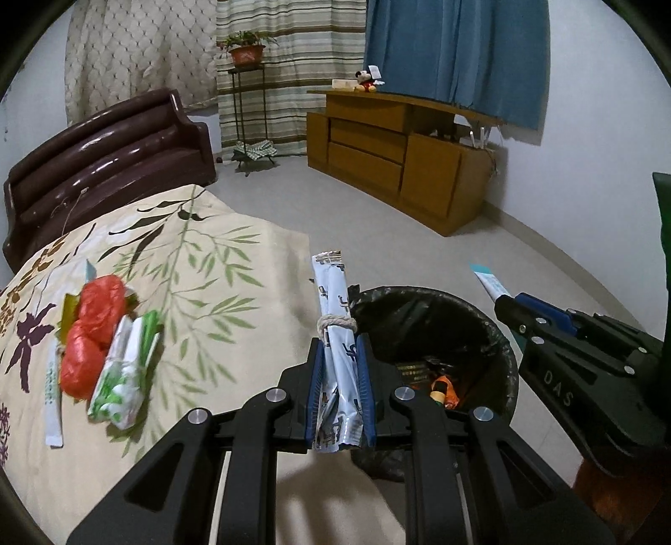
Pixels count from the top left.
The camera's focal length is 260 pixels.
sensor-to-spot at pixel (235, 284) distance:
18 cm
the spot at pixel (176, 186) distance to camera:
154 cm
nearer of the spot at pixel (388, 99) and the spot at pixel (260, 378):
the spot at pixel (260, 378)
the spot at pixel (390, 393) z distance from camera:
8 cm
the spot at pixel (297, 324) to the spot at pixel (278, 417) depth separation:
11 cm
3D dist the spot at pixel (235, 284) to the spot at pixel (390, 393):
15 cm
